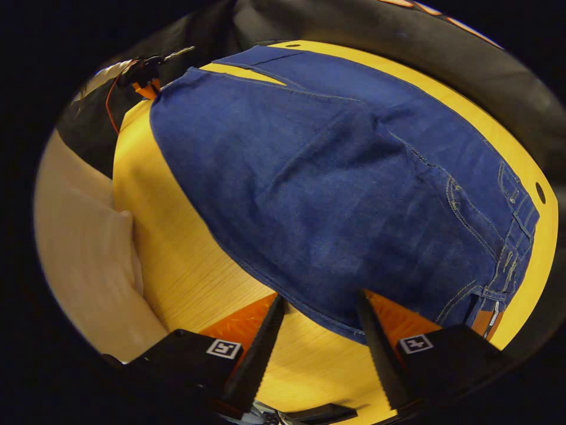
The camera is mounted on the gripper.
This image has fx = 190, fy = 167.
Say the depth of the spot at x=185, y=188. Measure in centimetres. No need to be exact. Roughly 19 centimetres.
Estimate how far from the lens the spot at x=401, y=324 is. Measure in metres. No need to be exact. Roughly 0.07 metres from the viewpoint.
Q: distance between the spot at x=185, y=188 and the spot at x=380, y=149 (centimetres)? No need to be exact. Looks like 21 centimetres.
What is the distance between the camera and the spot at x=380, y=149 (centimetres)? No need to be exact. 15 centimetres or so.
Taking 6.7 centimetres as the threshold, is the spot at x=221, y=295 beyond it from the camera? yes
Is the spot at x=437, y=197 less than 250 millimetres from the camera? yes
